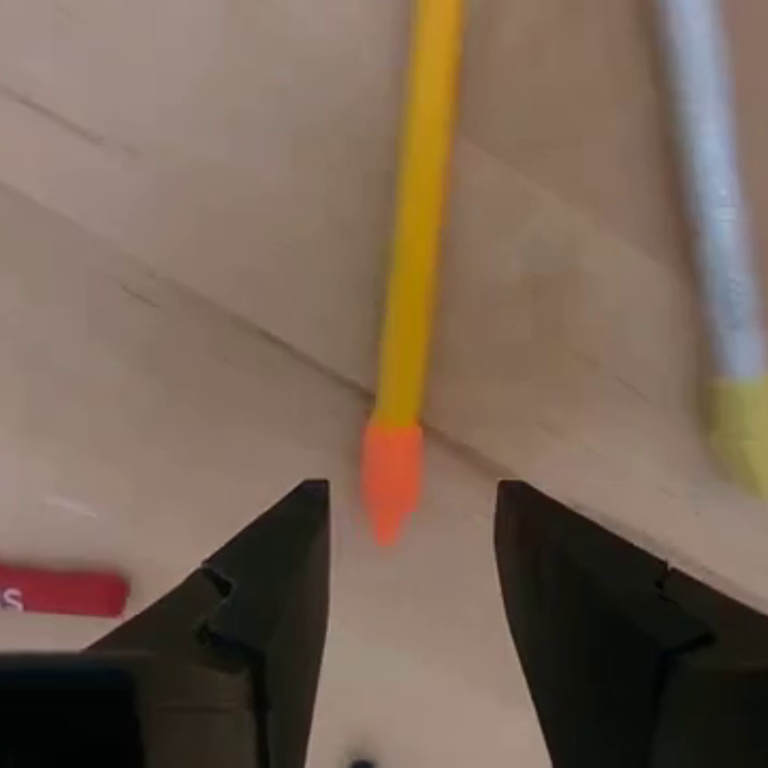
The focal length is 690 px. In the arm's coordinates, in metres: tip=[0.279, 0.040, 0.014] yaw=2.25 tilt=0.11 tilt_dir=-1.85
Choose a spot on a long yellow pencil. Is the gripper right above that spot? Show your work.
Long yellow pencil: at (395, 363)
Where the gripper would land: (419, 461)
Offset right in the image ≈ -0.004 m
Offset up in the image ≈ 0.019 m
Image right, in the arm's axes = (cos(yaw), sin(yaw)) = (cos(2.25), sin(2.25)) = (-0.628, 0.778)
Image up, in the arm's axes = (-sin(yaw), cos(yaw)) = (-0.778, -0.628)
Move = offset right × image right + offset up × image up = -0.004 × (-0.628, 0.778) + 0.019 × (-0.778, -0.628) = (-0.012, -0.015) m
Goal = tip + move = (0.279, 0.040) + (-0.012, -0.015) = (0.267, 0.025) m
Distance to move = √((-0.012)² + (-0.015)²) = 0.019 m
Lined up (within 0.02 m)? 0.019 < 0.02, so yes
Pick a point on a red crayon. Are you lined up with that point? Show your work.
Red crayon: at (84, 594)
Where the gripper would land: (419, 461)
Offset right in the image ≈ -0.067 m
Offset up in the image ≈ -0.030 m
Image right, in the arm's axes = (cos(yaw), sin(yaw)) = (cos(2.25), sin(2.25)) = (-0.628, 0.778)
Image up, in the arm's axes = (-sin(yaw), cos(yaw)) = (-0.778, -0.628)
Move = offset right × image right + offset up × image up = -0.067 × (-0.628, 0.778) + (-0.030) × (-0.778, -0.628) = (0.065, -0.033) m
Goal = tip + move = (0.279, 0.040) + (0.065, -0.033) = (0.344, 0.007) m
Distance to move = √(0.065² + (-0.033)²) = 0.073 m
Lined up (within 0.02 m)? 0.073 ≥ 0.02, so no
